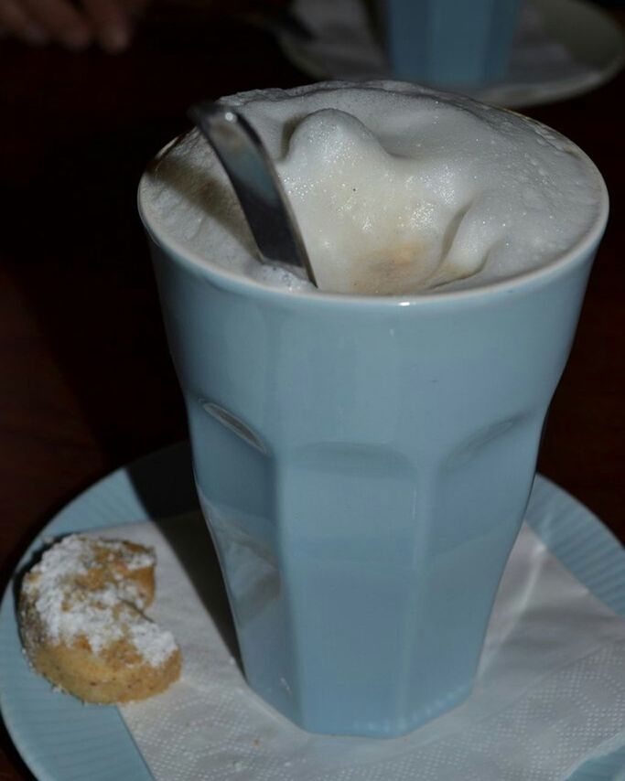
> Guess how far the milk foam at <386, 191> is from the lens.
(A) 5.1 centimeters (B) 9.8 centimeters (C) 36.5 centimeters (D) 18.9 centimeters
(C) 36.5 centimeters
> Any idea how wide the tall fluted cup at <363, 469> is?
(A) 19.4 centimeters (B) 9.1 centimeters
(B) 9.1 centimeters
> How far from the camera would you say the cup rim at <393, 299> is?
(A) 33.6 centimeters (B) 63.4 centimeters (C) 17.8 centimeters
(A) 33.6 centimeters
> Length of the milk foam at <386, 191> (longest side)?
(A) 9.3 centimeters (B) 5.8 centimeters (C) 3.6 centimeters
(A) 9.3 centimeters
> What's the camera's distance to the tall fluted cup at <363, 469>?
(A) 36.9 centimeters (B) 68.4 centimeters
(A) 36.9 centimeters
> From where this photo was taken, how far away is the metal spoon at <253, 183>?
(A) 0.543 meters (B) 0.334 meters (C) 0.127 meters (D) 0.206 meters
(B) 0.334 meters
